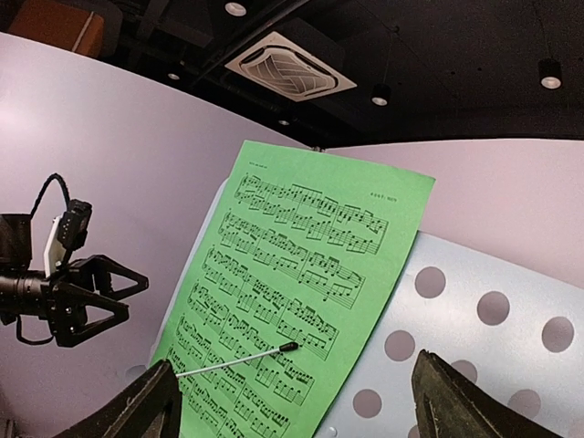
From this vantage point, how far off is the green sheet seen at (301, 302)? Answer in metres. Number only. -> 0.223
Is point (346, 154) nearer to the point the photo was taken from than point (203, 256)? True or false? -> False
